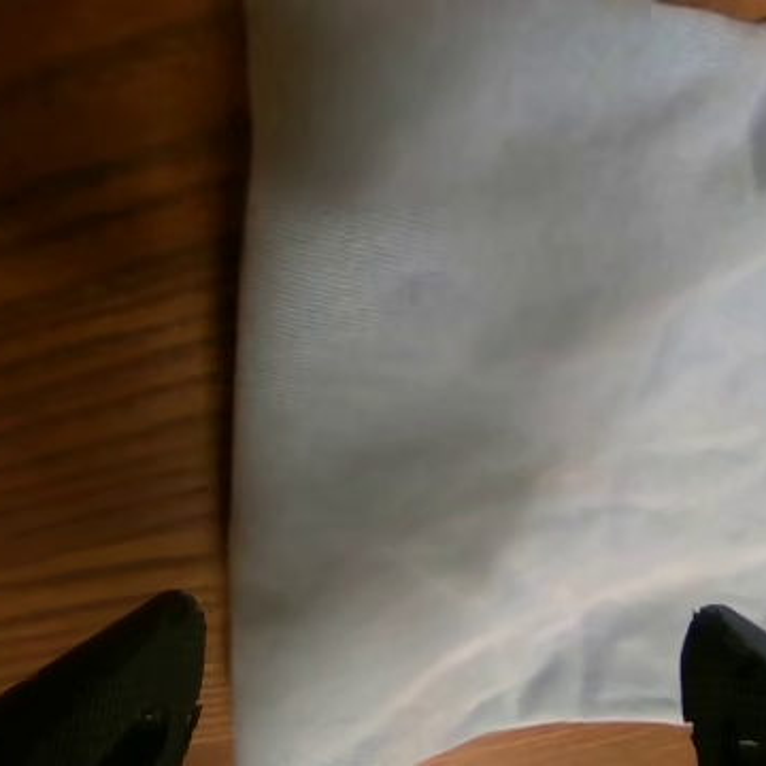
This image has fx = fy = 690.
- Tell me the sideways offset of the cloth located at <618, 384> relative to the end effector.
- right by 34 mm
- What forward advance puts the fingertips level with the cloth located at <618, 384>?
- ~50 mm
